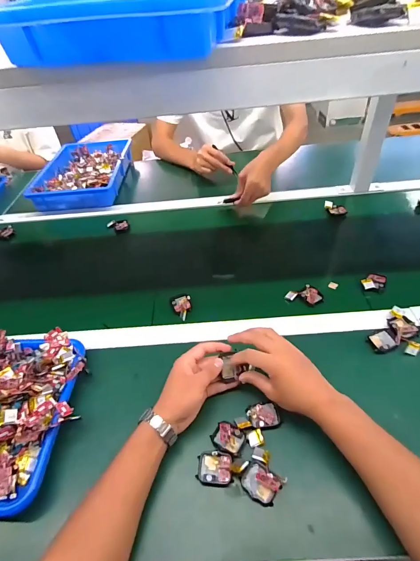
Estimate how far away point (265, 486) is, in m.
0.401
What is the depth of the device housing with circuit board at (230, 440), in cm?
44.7
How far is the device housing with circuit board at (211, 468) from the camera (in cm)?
42.4
